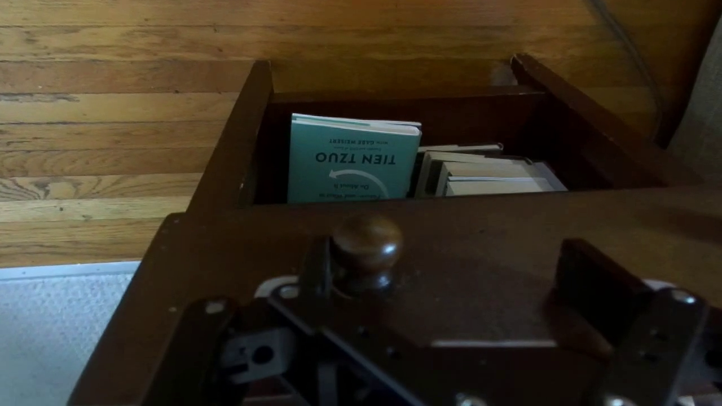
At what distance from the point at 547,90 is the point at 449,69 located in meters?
0.190

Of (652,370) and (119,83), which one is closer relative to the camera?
(652,370)

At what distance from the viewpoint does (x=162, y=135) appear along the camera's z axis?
2.419ft

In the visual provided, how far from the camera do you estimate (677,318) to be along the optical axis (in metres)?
0.102

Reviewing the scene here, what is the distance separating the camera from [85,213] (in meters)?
0.821

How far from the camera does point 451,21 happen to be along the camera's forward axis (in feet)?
2.168

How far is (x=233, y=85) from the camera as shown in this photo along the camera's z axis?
0.695 meters

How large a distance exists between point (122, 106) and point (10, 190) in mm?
301

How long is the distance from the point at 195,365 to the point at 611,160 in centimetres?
46.9

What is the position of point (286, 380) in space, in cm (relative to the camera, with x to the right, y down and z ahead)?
(-2.1, 4.8, 11.4)

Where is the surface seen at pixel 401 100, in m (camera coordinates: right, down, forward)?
(0.050, -0.137, 0.546)

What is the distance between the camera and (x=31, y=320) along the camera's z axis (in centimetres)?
96.2

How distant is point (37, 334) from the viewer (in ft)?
3.238

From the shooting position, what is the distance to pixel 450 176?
53.0cm

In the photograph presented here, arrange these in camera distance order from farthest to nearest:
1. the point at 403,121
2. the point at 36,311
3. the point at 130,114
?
the point at 36,311 → the point at 130,114 → the point at 403,121

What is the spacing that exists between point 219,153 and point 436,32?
432 mm

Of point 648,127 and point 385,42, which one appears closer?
point 385,42

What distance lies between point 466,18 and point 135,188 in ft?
2.210

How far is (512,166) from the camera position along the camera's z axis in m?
0.554

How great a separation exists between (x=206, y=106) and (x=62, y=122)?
24.8 cm

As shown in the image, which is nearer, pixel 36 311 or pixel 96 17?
pixel 96 17

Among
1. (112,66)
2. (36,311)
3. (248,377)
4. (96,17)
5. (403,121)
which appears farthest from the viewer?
(36,311)

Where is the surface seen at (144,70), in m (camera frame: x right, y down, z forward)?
(-0.354, -0.218, 0.671)
